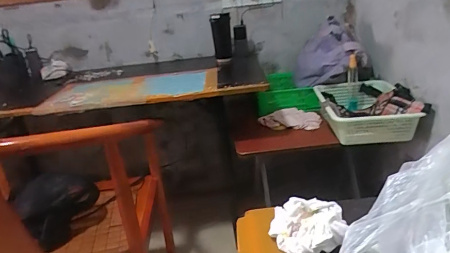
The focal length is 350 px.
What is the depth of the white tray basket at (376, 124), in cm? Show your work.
Edges: (325, 119), (425, 113)
Physical size ≈ 35.6 cm
Size in the image = √((425 - 325)² + (119 - 113)²) = 100 px
Depth = focal length · physical size / size in the image = 350 · 35.6 / 100 = 124.6 cm
